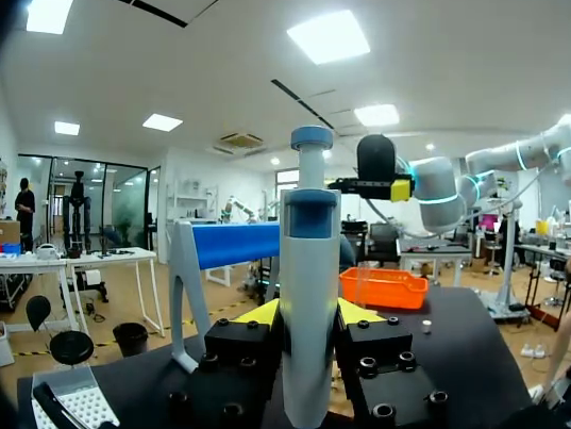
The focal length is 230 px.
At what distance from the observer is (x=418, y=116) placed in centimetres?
285.4

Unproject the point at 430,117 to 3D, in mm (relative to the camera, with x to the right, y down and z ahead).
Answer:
(2257, -1565, 2810)

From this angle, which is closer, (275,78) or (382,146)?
(382,146)

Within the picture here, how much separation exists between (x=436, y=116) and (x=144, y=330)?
4.393 m

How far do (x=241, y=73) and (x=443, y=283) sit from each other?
4.101 metres

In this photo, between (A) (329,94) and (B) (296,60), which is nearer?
(B) (296,60)

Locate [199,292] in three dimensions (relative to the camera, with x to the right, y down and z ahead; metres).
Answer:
(-0.121, 0.107, 0.285)

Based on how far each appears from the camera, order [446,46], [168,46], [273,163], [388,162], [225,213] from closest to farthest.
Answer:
[388,162]
[446,46]
[168,46]
[225,213]
[273,163]

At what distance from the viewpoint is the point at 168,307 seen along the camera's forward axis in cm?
220.9

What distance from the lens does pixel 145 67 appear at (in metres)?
1.739

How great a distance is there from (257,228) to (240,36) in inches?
79.67

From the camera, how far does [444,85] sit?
1892mm

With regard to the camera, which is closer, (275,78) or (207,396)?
(207,396)

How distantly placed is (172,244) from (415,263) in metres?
4.382

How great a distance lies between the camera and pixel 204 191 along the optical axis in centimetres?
505.3

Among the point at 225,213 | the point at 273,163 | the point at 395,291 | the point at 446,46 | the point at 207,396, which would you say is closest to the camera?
the point at 207,396

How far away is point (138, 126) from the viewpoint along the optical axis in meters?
3.202

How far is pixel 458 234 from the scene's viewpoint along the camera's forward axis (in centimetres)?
386.8

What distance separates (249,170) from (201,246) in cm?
633.5

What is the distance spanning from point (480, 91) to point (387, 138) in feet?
9.807

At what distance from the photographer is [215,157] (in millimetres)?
5431

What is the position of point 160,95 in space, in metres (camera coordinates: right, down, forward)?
(-1.732, -1.589, 2.395)

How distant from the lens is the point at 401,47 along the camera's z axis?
4.906 feet
